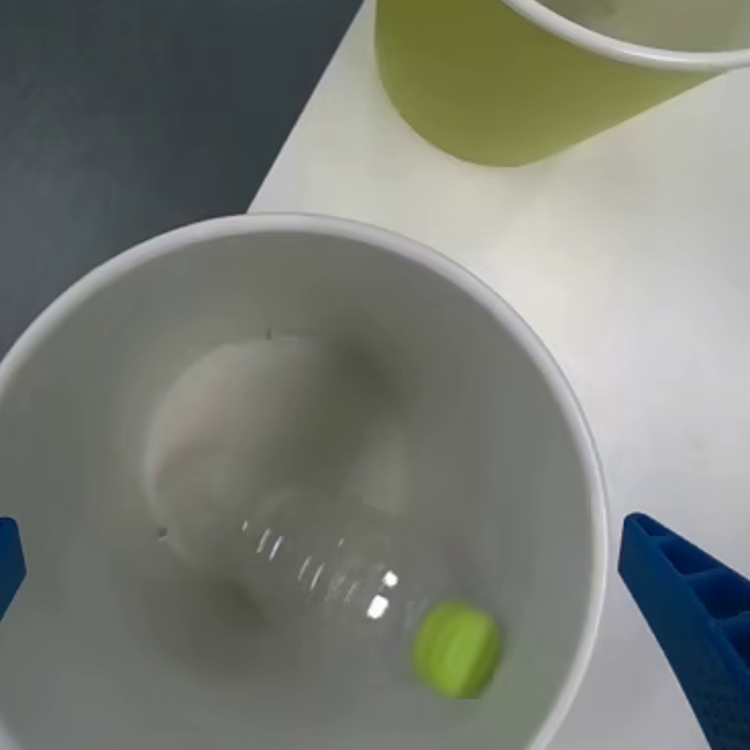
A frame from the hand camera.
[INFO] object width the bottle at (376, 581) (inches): 2.9
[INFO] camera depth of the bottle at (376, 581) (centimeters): 42.9
